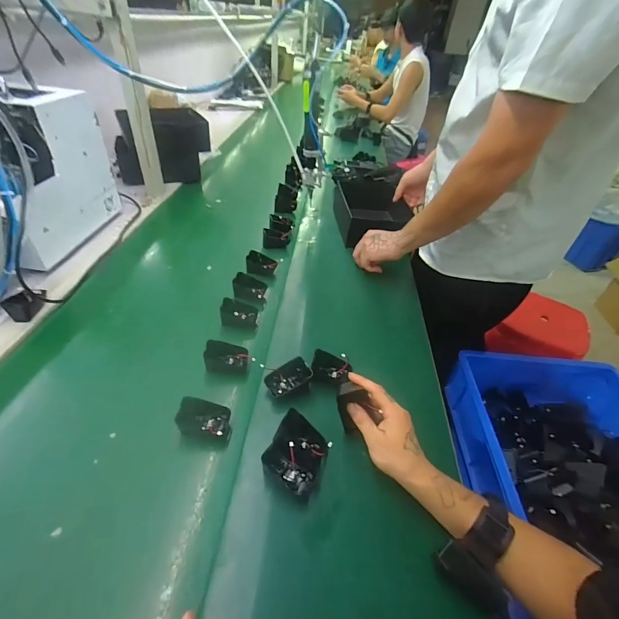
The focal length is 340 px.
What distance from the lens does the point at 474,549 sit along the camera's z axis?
14.39 inches

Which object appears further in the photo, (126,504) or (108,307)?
(108,307)

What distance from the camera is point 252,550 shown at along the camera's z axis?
379 millimetres

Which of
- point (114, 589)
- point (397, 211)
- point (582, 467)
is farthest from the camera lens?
point (397, 211)

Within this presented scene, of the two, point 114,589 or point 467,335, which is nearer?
point 114,589

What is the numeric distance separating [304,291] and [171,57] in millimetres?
1394

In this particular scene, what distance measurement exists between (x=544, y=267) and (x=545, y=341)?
1.956ft

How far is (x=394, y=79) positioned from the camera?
190.7cm

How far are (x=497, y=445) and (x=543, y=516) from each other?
5.08 inches

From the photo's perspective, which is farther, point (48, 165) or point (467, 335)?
point (467, 335)

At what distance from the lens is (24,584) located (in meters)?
0.38

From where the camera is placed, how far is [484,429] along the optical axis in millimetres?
687

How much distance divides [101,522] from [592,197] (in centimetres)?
87.8

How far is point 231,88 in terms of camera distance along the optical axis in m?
2.07

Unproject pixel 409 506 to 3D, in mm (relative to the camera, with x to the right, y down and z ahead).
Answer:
(123, 244, 424)

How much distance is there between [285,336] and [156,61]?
1489 millimetres

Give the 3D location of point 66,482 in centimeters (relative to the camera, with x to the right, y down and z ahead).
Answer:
(-30.9, 22.1, 43.5)

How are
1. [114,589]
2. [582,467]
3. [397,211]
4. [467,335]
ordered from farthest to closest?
[397,211]
[467,335]
[582,467]
[114,589]

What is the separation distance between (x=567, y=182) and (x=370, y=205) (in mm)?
610

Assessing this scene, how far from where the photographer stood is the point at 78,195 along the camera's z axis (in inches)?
28.81

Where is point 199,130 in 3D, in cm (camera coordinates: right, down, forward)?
(-31.2, -50.9, 97.4)

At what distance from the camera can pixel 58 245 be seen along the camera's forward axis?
699 mm

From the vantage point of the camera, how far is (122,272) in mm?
718
